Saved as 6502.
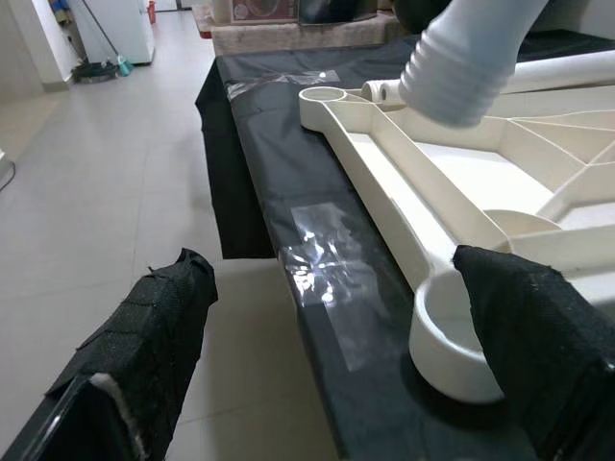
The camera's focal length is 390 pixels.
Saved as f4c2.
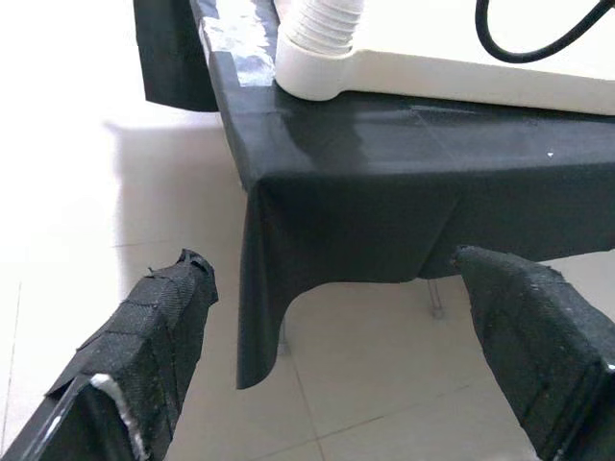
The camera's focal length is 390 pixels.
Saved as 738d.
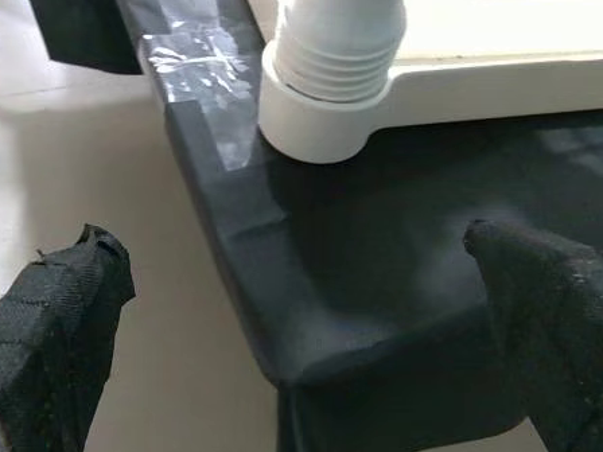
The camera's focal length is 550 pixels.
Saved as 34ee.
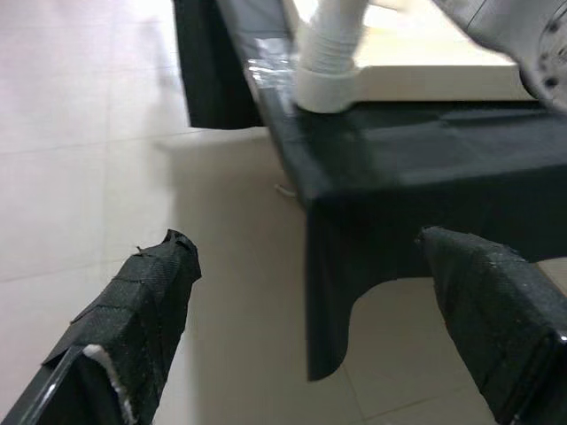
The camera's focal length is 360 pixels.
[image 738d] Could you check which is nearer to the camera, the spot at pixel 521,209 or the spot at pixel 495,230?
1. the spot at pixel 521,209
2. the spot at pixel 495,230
2
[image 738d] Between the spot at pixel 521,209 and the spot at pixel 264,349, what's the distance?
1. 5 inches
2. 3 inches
1
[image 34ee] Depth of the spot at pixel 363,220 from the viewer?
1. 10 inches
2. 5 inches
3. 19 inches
1
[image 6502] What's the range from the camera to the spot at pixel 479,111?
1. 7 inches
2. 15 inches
1
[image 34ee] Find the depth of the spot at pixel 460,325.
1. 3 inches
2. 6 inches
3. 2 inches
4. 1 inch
1
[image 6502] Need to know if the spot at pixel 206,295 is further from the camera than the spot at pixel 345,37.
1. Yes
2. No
2
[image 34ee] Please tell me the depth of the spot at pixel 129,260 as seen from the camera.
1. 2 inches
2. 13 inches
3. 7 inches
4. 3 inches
4
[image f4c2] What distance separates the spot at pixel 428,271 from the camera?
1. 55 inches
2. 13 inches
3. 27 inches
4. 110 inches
2
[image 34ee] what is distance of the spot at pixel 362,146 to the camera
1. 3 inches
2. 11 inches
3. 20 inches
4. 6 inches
2
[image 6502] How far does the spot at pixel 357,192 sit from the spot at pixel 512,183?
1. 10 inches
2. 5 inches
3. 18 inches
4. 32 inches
2
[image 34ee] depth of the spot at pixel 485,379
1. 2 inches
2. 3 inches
2
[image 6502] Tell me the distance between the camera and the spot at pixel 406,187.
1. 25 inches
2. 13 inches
2
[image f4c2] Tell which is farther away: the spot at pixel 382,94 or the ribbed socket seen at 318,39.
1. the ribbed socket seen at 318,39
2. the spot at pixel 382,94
2
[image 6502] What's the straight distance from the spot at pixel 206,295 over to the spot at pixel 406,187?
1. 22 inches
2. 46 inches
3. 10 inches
3
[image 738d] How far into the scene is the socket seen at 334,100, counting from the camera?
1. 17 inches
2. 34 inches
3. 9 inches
3
